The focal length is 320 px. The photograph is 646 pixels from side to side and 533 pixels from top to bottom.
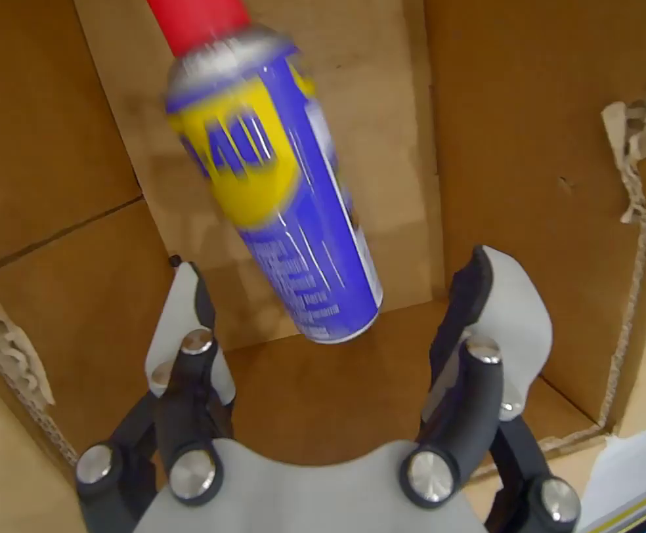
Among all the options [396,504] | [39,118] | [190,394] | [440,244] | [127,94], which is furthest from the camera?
[440,244]

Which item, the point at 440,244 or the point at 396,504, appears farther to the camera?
the point at 440,244

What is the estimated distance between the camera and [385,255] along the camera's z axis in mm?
267

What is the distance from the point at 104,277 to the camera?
0.15m

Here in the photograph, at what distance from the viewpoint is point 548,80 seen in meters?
0.14

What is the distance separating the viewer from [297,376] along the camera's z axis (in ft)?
0.78

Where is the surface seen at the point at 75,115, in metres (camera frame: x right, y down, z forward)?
(-0.128, -0.078, 0.154)

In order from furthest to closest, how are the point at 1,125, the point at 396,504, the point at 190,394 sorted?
the point at 1,125 → the point at 190,394 → the point at 396,504

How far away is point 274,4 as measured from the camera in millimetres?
190

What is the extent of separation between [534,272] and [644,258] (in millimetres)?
63

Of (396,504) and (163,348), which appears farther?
(163,348)

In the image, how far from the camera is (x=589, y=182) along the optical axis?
130 millimetres

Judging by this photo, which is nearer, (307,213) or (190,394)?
(190,394)

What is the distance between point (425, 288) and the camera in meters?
0.28

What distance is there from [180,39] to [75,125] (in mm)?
91

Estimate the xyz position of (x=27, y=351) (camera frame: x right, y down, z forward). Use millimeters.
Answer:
(-94, 27, 95)

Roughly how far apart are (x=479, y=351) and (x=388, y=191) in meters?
0.19

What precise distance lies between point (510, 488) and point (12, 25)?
239 mm

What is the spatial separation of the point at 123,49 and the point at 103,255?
0.13 m

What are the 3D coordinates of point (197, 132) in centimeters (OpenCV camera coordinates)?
(-4.6, -4.8, 11.2)

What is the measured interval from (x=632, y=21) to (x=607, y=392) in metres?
0.16

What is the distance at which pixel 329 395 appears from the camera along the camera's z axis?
0.21 metres

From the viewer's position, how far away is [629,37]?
3.84 inches
